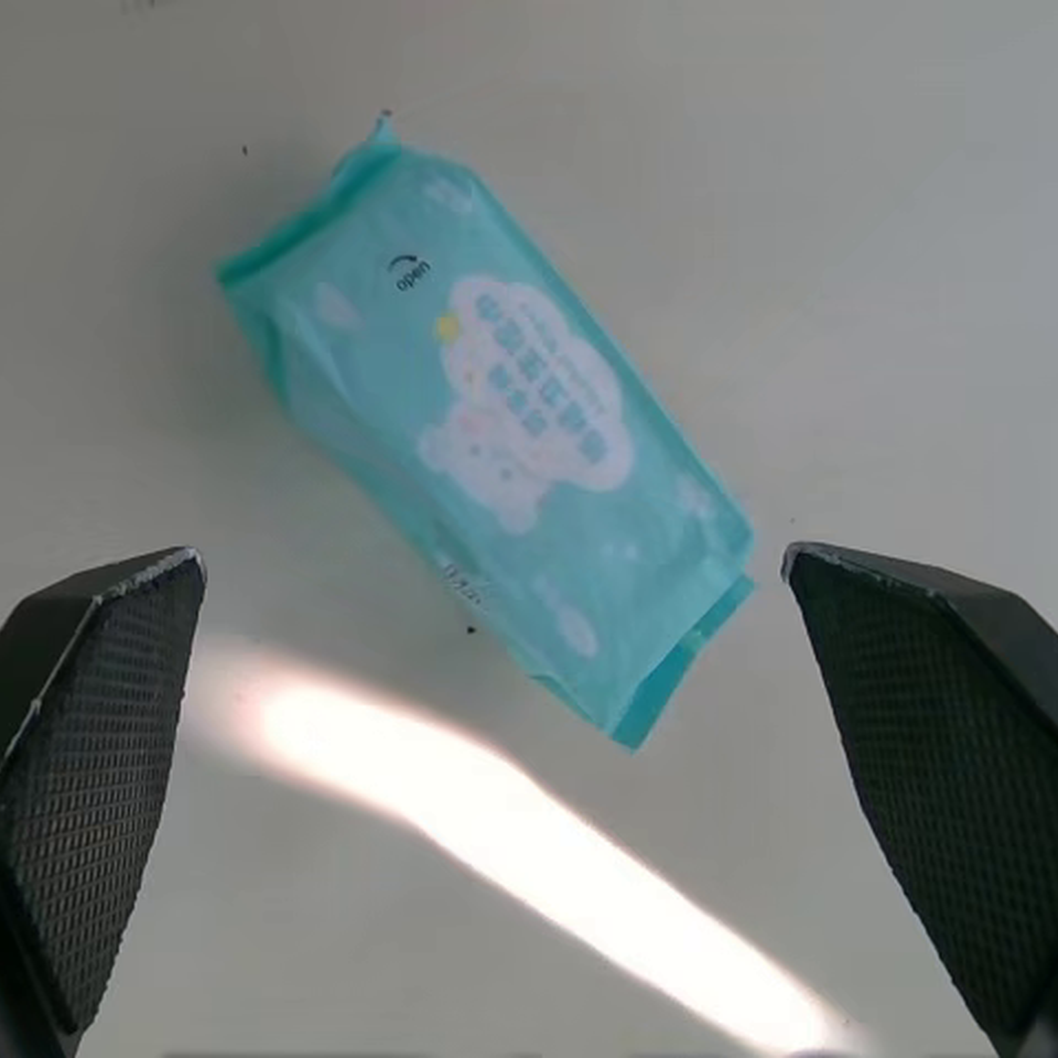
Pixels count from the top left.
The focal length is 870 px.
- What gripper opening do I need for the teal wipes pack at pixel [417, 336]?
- 5.2cm
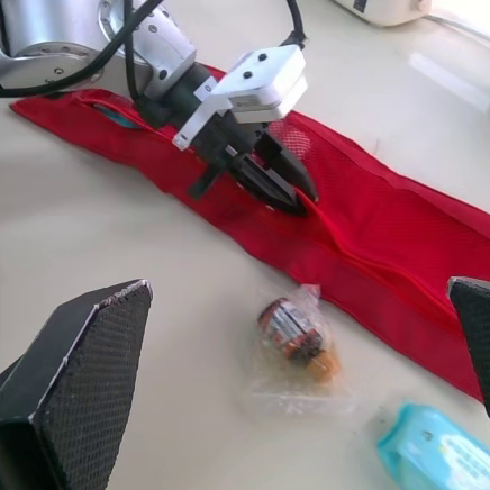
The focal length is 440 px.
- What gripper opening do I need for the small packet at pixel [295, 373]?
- 6.3cm
